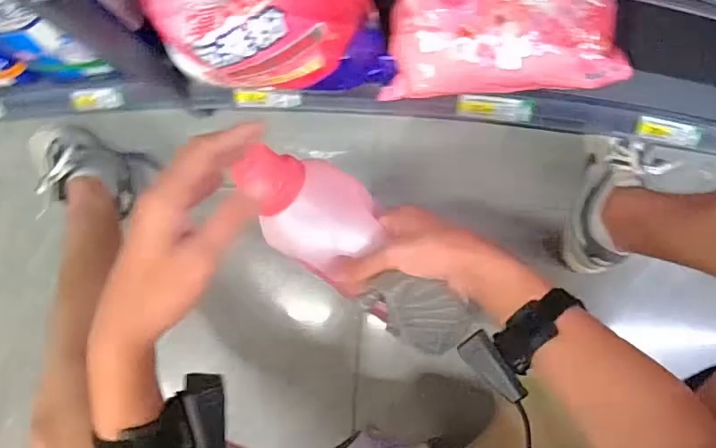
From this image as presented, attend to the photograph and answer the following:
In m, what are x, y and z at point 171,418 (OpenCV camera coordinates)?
(-0.129, 0.127, 0.339)

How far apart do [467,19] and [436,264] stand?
281 millimetres

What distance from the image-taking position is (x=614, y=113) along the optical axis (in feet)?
2.150

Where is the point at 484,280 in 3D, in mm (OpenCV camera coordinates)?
(104, 46, 442)

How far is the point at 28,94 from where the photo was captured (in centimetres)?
75.5

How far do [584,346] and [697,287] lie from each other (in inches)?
17.64

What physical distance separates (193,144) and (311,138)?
49.9 centimetres

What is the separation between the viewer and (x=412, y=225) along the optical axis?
1.631 feet

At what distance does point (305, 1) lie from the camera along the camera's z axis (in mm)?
526

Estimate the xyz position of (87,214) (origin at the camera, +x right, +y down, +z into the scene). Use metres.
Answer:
(-0.354, -0.020, 0.653)

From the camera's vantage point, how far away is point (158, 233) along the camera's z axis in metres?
0.322

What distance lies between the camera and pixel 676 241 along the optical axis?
486 mm

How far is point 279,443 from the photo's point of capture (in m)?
0.766

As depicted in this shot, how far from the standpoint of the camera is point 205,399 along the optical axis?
359mm

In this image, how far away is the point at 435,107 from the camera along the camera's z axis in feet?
2.261
